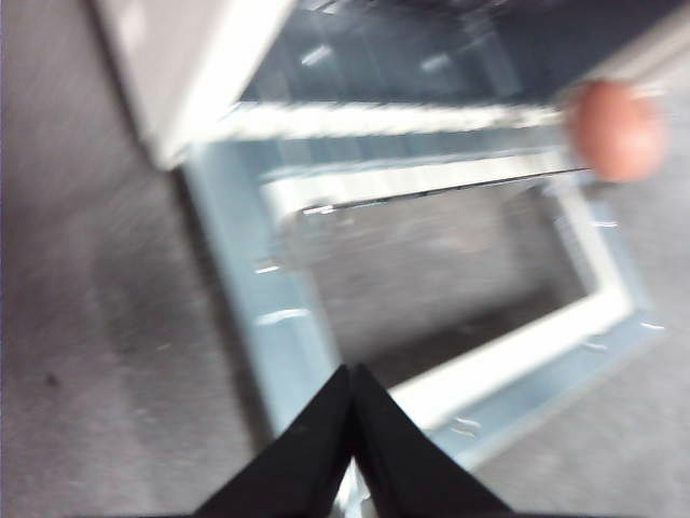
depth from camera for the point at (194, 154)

Approx. 20.4 cm

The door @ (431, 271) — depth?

Approx. 30.4 cm

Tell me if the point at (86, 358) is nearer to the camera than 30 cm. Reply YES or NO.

YES

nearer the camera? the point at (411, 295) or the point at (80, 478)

The point at (80, 478)

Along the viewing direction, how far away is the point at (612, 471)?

Approx. 33.5 cm

